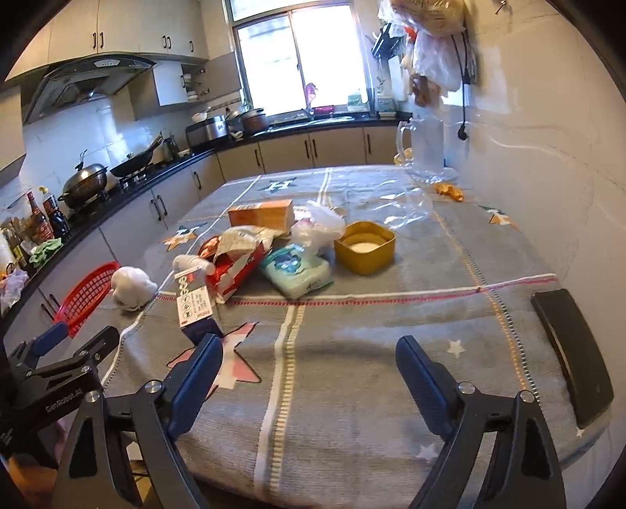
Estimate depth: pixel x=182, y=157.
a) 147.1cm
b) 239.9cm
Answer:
a)
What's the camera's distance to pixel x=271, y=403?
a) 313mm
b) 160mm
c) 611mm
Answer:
b)
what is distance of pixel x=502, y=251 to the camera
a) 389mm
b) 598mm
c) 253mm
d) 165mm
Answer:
c)
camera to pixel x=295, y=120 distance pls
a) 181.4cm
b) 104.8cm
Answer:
a)
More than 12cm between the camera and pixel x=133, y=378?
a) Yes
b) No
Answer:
a)
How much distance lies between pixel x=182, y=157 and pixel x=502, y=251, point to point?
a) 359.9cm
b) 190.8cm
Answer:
b)
